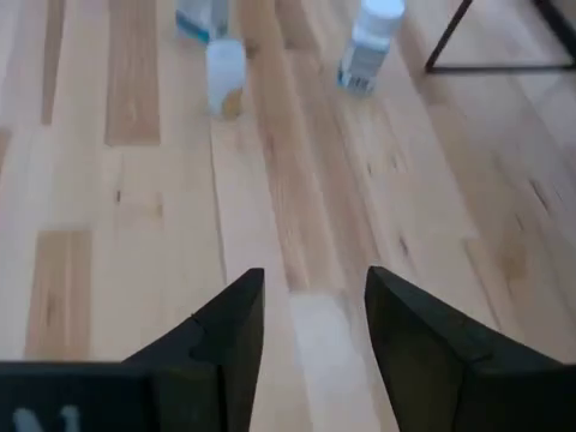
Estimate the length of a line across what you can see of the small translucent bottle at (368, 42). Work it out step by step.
Actual size: about 3.4 cm
Endpoints: (352, 37), (388, 49)
Apparent size = sqrt((388 - 352)^2 + (49 - 37)^2) = 38 px
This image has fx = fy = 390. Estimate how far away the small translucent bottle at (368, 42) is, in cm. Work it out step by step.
Depth = focal length * actual size / apparent size = 390 * 3.4 / 38 = 34.9 cm
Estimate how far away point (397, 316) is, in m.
0.08
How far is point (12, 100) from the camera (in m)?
0.34
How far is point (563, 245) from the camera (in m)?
0.34
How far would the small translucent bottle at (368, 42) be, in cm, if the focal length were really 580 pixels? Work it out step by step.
Depth = focal length * actual size / apparent size = 580 * 3.4 / 38 = 51.9 cm
